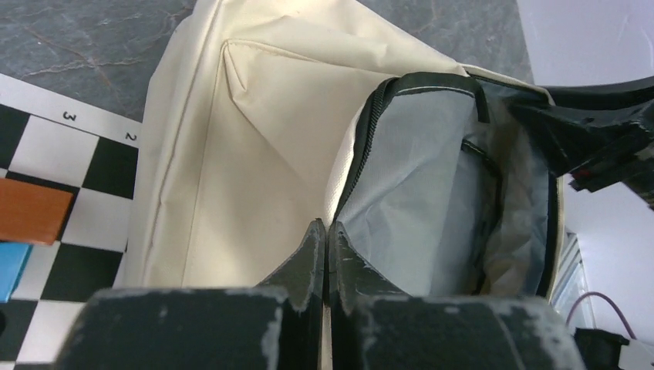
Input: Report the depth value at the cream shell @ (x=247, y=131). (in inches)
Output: Estimated at 10.8 inches.
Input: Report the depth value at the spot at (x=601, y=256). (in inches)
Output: Estimated at 29.6 inches.
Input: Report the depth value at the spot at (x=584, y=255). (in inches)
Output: Estimated at 30.8 inches.
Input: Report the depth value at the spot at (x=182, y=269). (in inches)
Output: Estimated at 9.8 inches.
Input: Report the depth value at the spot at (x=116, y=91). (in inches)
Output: Estimated at 9.3 inches.
